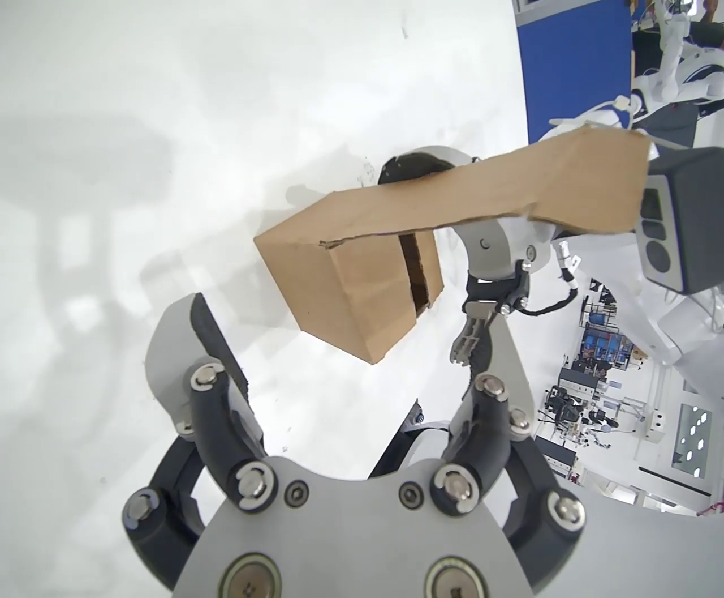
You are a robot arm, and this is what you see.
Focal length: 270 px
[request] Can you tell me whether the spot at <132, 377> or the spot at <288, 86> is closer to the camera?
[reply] the spot at <132, 377>
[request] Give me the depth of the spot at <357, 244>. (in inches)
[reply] 5.3 inches
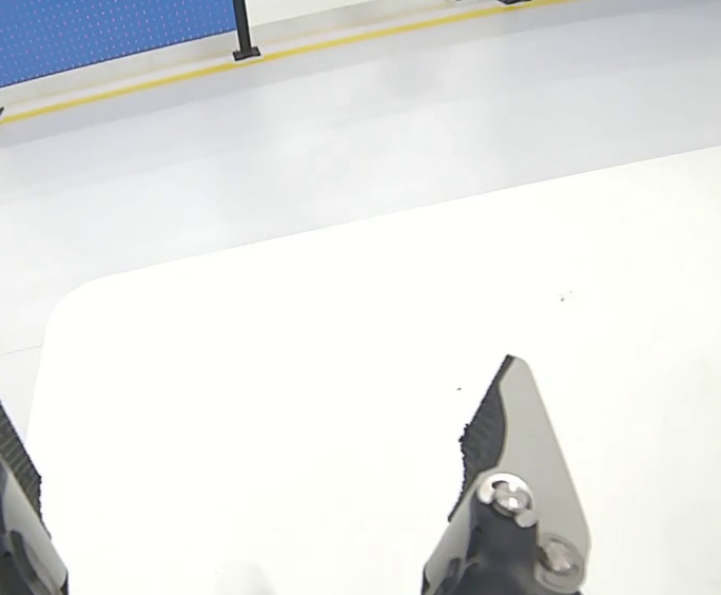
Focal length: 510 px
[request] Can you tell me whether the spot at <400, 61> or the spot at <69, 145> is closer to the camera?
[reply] the spot at <69, 145>
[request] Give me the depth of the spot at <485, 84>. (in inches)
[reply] 85.6 inches
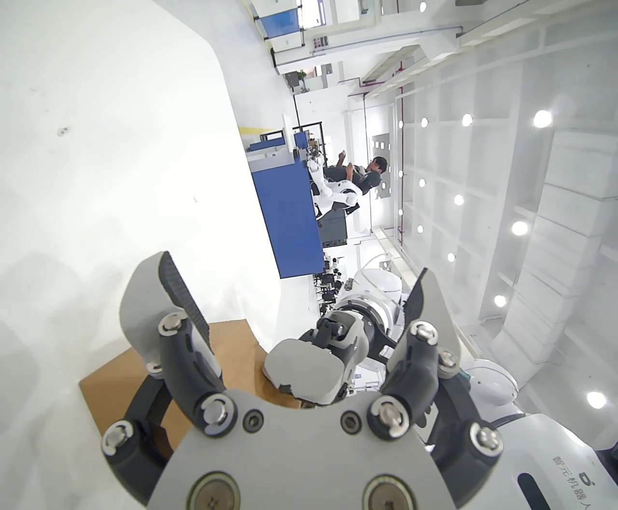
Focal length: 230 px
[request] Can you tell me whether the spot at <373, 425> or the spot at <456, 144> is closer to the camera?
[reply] the spot at <373, 425>
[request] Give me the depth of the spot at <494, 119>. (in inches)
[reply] 165.3 inches
